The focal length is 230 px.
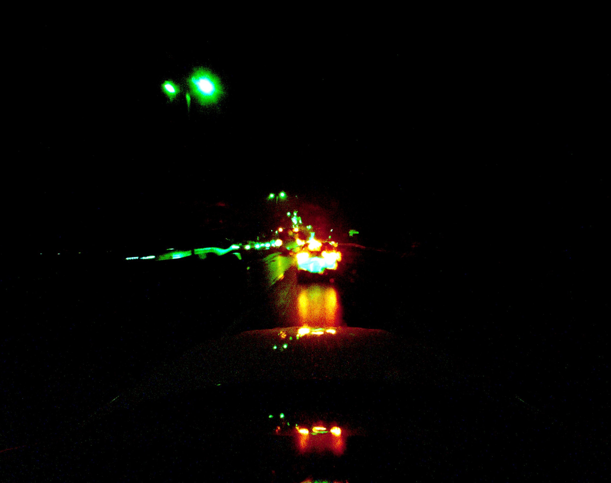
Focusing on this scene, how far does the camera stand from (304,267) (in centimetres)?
911

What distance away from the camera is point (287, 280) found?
897cm

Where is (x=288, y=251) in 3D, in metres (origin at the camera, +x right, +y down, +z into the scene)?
(-2.54, 1.30, 27.62)

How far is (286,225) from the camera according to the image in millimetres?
43315

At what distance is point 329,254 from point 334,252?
70cm

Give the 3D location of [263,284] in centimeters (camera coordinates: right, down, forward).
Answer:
(-164, 155, 814)

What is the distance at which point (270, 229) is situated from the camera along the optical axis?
140 feet

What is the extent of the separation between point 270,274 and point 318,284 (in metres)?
3.22

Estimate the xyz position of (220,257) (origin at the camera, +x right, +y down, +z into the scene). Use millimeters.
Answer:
(-6165, 1159, 15722)

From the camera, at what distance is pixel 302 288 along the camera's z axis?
7.36 meters

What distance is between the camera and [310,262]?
9.13 meters

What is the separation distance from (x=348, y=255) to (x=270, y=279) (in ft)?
105

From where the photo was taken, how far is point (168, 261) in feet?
33.2

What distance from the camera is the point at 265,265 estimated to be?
14617 mm

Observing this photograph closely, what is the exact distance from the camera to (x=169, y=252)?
2047 cm
